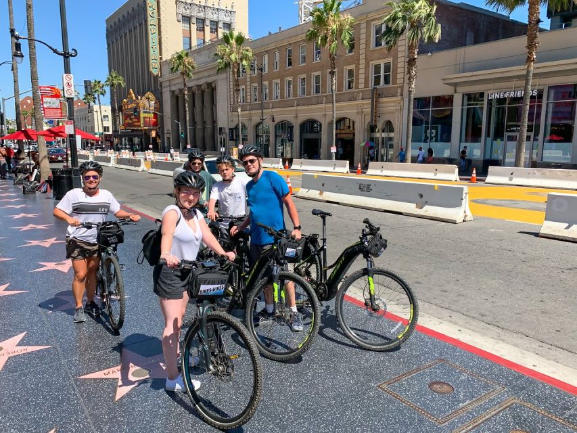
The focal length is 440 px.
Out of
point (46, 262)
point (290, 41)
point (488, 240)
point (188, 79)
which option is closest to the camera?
point (46, 262)

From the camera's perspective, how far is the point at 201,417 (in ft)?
10.8

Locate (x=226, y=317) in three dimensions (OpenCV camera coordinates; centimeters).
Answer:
(-43, 71, 304)

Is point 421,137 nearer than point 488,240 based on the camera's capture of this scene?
No

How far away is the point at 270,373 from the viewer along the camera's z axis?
393 centimetres

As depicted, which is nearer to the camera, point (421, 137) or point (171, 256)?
point (171, 256)

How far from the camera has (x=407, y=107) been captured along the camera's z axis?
32.7 m

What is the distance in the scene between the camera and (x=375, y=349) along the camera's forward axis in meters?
4.34

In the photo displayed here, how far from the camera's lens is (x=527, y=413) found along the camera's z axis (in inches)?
131

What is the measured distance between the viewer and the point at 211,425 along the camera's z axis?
10.5 feet

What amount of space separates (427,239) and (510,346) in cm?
501

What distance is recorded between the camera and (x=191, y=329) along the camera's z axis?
3283 millimetres

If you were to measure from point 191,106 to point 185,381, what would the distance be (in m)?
69.8

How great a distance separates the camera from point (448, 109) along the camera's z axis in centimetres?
3055

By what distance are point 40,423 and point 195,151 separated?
171 inches

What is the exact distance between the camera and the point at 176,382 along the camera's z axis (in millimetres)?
3596

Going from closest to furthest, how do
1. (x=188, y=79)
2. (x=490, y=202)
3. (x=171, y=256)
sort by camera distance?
(x=171, y=256), (x=490, y=202), (x=188, y=79)

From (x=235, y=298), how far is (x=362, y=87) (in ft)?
113

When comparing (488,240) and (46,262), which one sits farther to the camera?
(488,240)

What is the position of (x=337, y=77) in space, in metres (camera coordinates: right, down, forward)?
(4.38, -12.32, 38.62)

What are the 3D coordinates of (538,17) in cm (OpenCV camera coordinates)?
(1191, -950, 2078)

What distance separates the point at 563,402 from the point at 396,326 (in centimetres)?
161

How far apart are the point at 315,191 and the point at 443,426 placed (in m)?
13.0
